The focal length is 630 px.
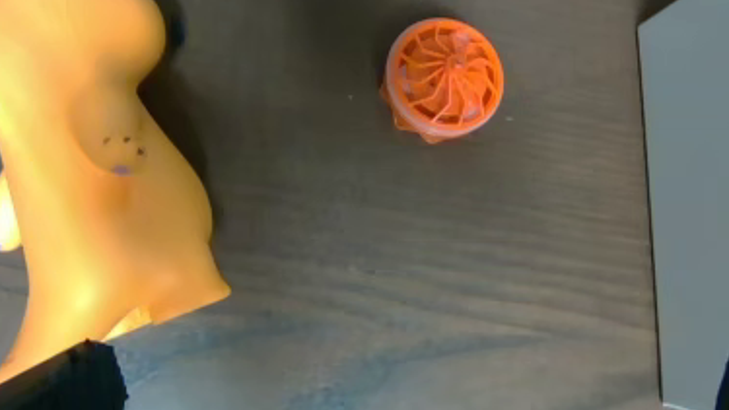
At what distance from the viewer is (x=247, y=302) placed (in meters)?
0.263

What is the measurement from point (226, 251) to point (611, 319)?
175 mm

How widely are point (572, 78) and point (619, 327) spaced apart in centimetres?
12.0

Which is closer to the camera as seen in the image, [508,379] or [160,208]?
[160,208]

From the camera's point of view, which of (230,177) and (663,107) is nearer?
(230,177)

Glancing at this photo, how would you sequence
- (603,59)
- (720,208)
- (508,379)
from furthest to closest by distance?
(603,59) > (508,379) > (720,208)

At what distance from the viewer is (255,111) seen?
27.2 centimetres

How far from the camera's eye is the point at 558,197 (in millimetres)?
292

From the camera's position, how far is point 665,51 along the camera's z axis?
0.947ft

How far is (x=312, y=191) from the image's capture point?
0.893 feet

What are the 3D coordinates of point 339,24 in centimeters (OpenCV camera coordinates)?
(-1.1, -8.2, 28.3)

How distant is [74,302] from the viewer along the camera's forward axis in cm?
19.2

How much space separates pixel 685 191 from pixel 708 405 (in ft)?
0.298

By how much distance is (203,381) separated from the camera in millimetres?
257

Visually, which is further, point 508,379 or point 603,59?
point 603,59

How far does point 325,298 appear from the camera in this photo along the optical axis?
0.268 m

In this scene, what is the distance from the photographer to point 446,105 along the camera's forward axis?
261mm

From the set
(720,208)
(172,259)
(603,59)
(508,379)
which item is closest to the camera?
(172,259)

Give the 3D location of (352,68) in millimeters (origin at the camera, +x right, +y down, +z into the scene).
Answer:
(-5, -61, 282)

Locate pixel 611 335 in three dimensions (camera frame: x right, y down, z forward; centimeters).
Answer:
(11.4, 6.0, 28.8)

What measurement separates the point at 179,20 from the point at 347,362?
161mm

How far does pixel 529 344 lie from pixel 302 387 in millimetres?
100

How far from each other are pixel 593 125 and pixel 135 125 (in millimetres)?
209
